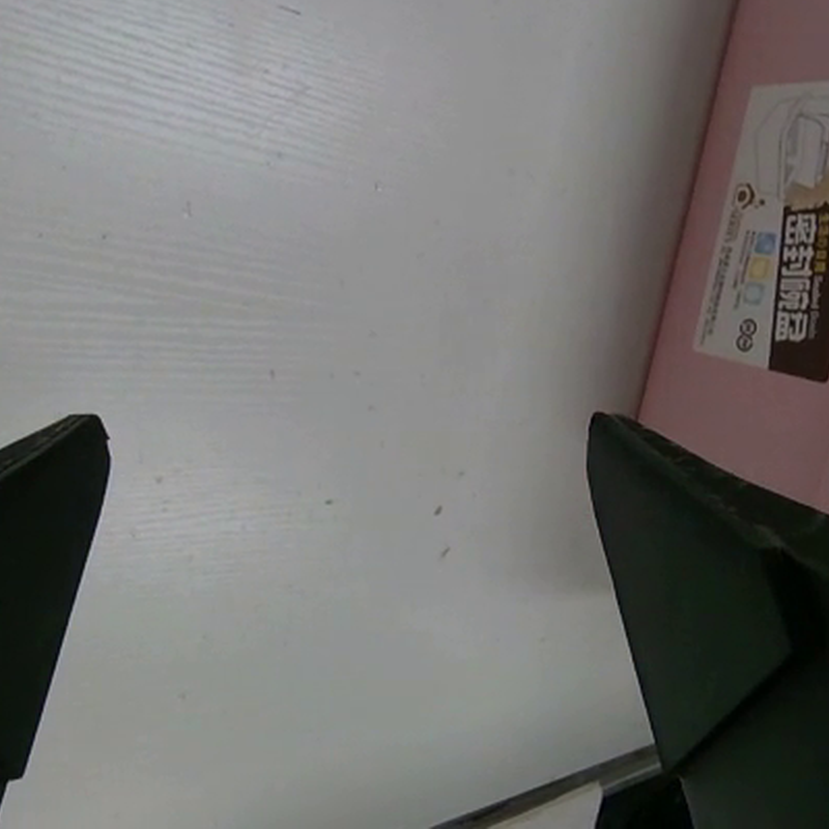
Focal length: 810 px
[request] Tell me the sideways distance I'd have to cover to line up with the printed label located at column 792, row 229. (Unit: inches) Round it. Answer in JSON. Count right as positive.
[reply] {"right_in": 9}
[request] How far forward must the end effector still travel before its fingertips draw even with the printed label located at column 792, row 229 (inches)? Round it. Answer in JSON.
[reply] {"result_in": 9}
